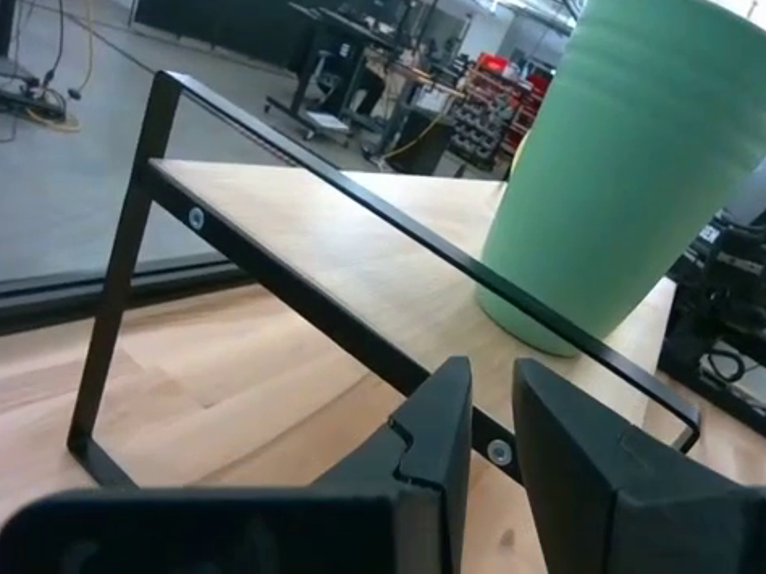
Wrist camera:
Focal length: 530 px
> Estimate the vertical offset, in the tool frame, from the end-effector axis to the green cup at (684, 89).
up 5.8 cm
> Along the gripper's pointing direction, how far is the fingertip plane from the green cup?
6.9 cm
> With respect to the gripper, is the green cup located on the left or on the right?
right
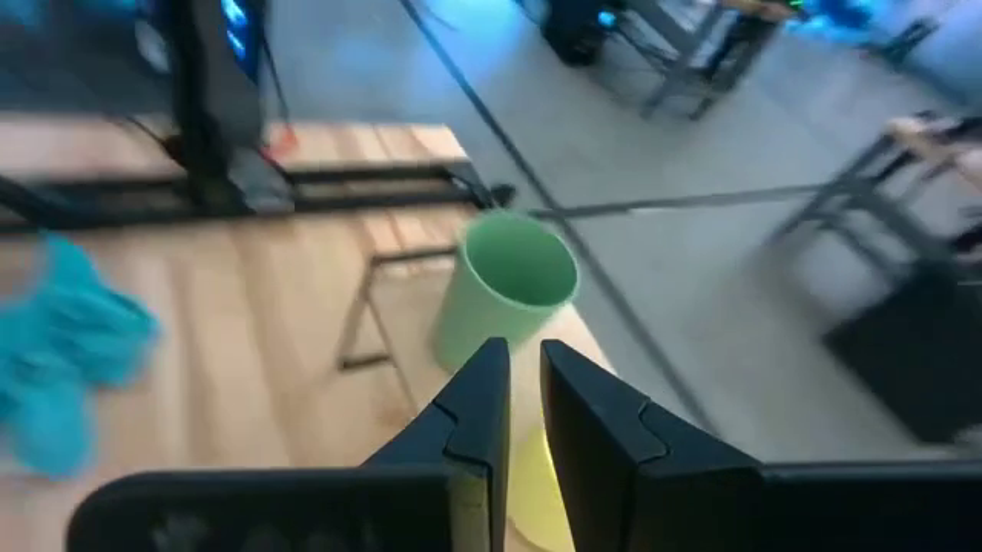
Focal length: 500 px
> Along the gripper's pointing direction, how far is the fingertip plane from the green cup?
26.3 cm
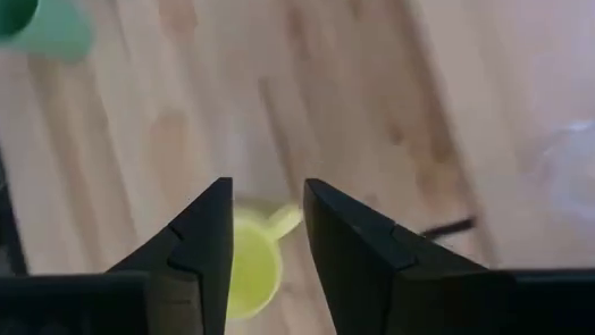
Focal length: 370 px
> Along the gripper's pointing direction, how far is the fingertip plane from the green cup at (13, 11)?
29.3 cm
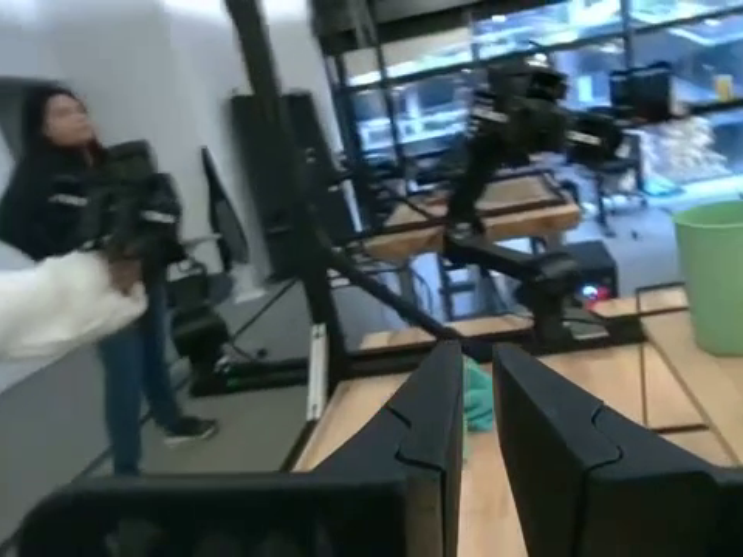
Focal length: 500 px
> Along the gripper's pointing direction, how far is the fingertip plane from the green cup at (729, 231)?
28.6 cm
